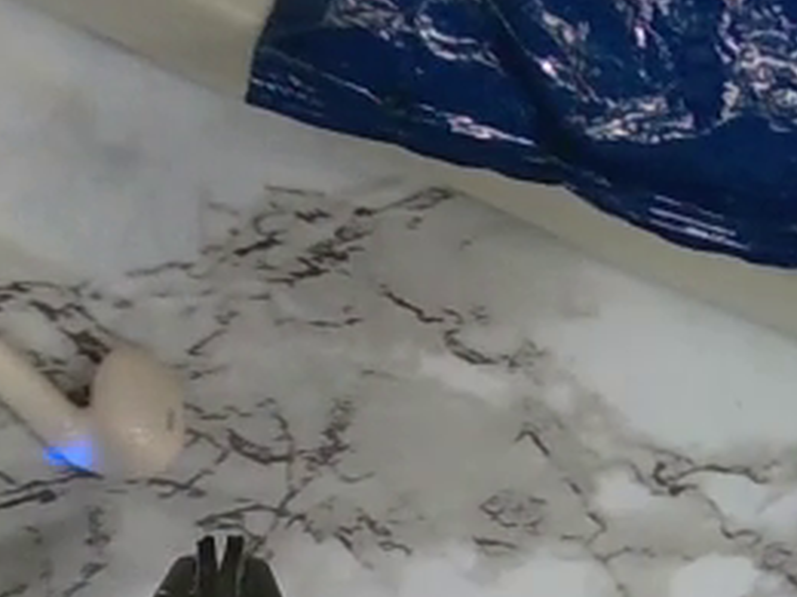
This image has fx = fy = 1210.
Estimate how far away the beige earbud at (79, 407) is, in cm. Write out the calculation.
Real size ≈ 2.4 cm
Endpoints: (6, 401), (183, 417)
Size in pixels = √((183 - 6)² + (417 - 401)²) = 178 px
Distance from the camera = focal length × real size / size in pixels = 1210 × 2.4 / 178 = 16.3 cm
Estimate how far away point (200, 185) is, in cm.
17.7
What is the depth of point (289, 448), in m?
0.19
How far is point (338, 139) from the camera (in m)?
0.19
